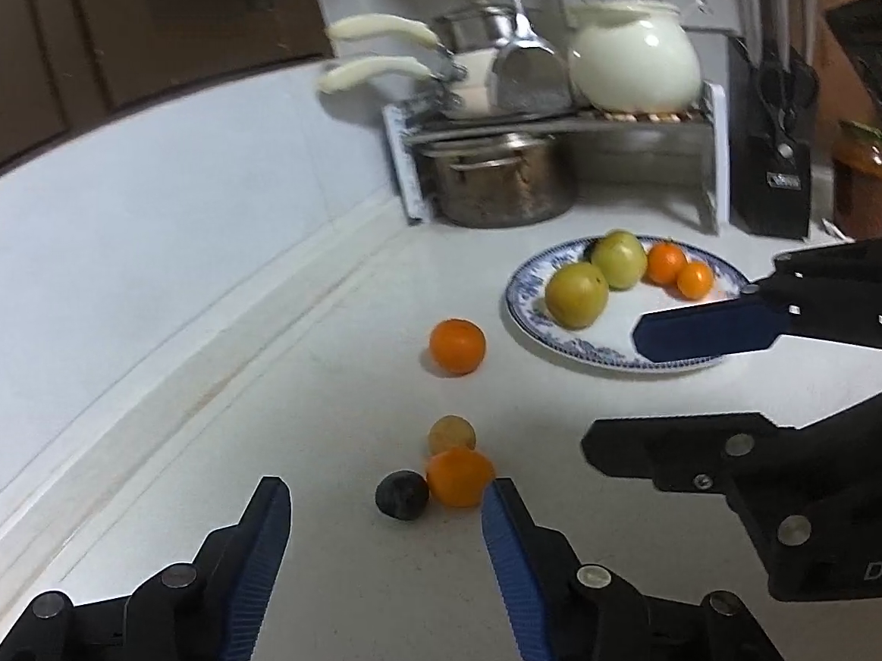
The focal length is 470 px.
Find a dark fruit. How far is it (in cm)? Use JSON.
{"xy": [400, 496], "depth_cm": 22.7}
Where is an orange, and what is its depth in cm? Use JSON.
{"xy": [456, 342], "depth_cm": 30.9}
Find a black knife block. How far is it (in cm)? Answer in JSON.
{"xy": [767, 177], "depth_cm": 34.3}
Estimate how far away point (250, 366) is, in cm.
40.3
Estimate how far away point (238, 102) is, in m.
0.367
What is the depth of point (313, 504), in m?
0.261
